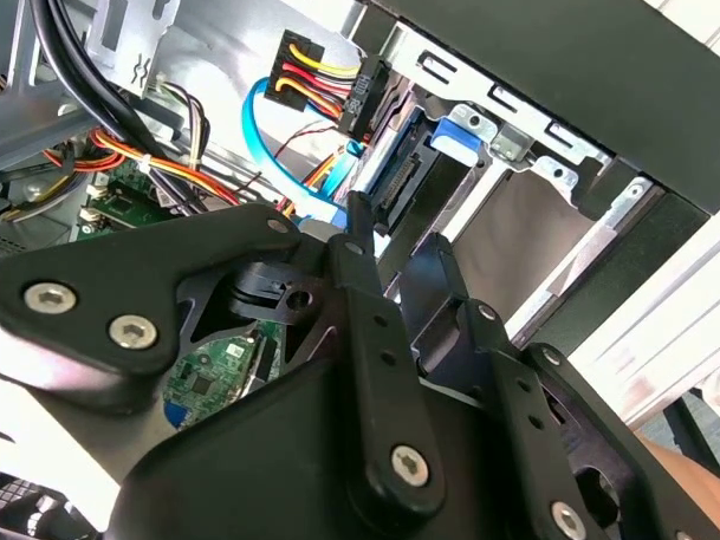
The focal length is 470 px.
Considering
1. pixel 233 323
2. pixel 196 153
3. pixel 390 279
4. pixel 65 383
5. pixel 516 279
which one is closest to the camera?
pixel 65 383

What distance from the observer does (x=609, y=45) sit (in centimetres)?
12.9

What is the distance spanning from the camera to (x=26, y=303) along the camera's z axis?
6.3cm

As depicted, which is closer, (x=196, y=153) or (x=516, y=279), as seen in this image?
(x=516, y=279)

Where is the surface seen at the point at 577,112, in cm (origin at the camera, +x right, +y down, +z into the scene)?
(6.5, -4.7, 13.9)

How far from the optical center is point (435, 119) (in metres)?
0.159

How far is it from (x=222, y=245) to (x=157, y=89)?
0.730ft

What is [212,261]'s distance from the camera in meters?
0.090

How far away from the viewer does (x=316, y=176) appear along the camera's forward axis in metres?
0.262

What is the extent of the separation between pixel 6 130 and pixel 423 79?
196mm

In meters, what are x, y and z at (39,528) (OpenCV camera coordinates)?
(-0.217, 0.175, 0.314)

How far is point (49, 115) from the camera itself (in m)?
0.241

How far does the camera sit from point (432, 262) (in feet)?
0.481

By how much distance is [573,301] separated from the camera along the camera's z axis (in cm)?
17.2

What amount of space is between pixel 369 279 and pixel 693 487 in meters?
0.457

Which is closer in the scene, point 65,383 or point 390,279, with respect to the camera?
point 65,383

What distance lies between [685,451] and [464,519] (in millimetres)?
881

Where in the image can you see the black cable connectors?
(396, 187)
